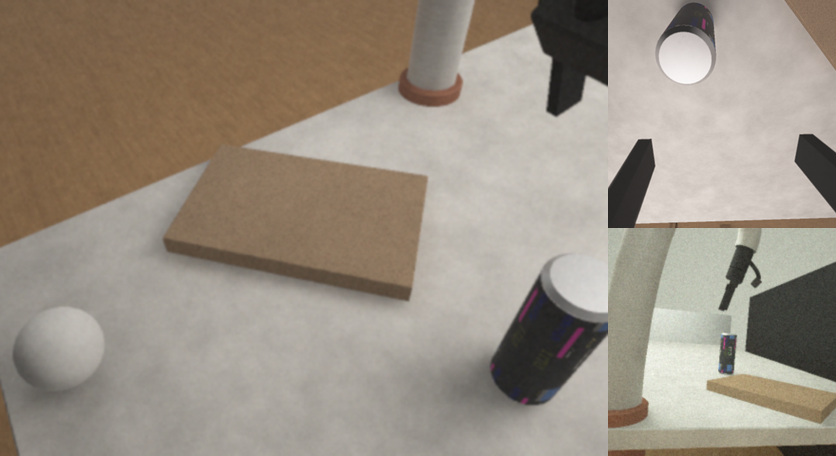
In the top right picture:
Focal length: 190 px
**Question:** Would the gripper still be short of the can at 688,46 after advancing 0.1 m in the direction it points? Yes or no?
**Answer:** no

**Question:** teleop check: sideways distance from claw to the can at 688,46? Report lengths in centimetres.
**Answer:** Maybe 2.5 cm left.

